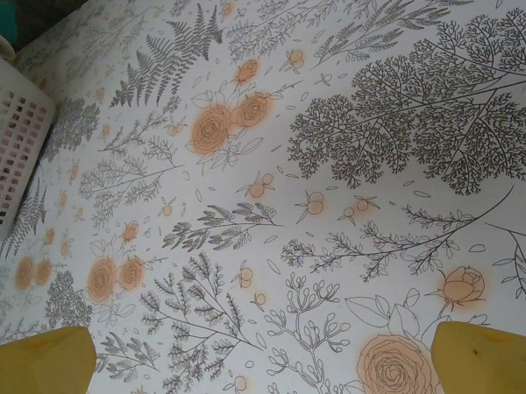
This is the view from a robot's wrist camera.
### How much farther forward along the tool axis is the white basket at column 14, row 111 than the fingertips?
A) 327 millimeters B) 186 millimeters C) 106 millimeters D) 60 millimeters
A) 327 millimeters

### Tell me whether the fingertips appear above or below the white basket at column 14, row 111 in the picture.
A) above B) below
B) below

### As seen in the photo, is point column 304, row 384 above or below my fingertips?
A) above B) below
B) below

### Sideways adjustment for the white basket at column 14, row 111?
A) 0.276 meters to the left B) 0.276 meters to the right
A) 0.276 meters to the left

